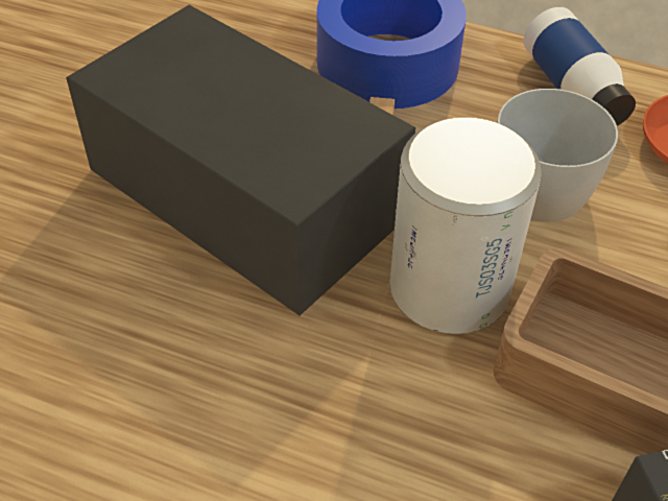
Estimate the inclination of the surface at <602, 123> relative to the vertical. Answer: 1°
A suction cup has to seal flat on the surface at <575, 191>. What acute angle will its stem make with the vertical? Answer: 85°
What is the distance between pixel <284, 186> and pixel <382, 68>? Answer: 18.2 cm
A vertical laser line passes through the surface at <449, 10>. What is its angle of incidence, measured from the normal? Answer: 0°
